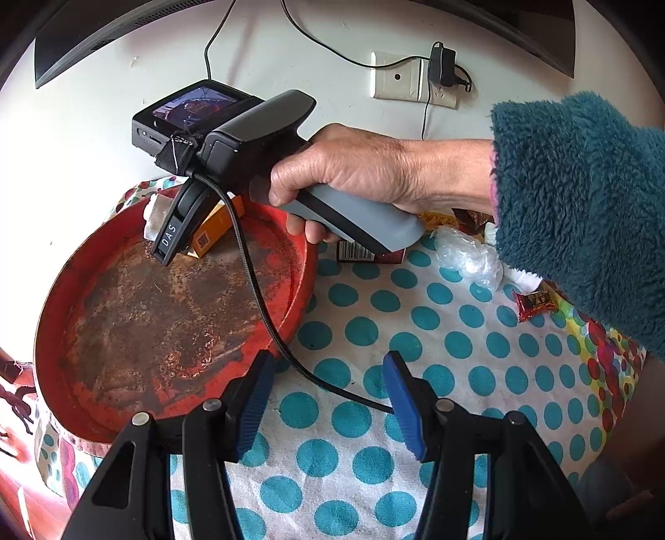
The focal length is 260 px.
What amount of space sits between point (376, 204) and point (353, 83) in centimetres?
33.0

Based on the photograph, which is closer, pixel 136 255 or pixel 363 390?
pixel 363 390

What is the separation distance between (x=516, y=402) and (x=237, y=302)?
0.240 metres

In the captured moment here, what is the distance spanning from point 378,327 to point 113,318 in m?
0.257

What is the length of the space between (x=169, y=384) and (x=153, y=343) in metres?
0.045

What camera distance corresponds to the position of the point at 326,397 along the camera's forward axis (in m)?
0.154

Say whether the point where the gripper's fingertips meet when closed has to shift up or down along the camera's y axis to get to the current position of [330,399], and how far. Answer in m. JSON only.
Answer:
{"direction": "down", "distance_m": 0.038}

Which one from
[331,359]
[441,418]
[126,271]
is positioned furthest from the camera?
[126,271]

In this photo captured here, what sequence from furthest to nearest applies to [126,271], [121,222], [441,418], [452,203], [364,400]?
[121,222]
[126,271]
[364,400]
[452,203]
[441,418]

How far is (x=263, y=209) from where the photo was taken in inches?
11.07

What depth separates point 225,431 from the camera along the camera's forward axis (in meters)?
0.066

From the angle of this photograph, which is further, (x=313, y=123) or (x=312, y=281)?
(x=313, y=123)

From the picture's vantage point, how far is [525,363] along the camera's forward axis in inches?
6.27

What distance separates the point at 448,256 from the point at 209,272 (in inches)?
8.95

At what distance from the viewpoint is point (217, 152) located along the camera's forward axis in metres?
0.102

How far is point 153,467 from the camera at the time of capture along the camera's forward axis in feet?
0.150

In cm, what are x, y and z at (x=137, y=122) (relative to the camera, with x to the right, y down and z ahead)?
(-11.3, -9.7, 9.6)

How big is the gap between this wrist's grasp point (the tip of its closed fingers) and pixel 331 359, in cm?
4.5

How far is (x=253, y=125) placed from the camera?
10.1 cm

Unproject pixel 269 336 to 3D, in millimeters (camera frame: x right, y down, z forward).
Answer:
(-43, 37, 184)

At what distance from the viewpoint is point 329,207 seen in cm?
14.7

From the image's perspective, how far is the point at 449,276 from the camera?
0.736 ft

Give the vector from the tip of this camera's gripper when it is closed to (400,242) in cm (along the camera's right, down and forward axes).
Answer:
(4.2, -6.0, 1.0)

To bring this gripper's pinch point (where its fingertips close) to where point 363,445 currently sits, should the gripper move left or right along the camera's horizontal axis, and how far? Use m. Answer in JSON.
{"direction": "right", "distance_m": 0.022}

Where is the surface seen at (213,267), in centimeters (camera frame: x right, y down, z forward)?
(-11.4, -1.9, 23.4)

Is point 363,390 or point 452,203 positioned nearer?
point 452,203
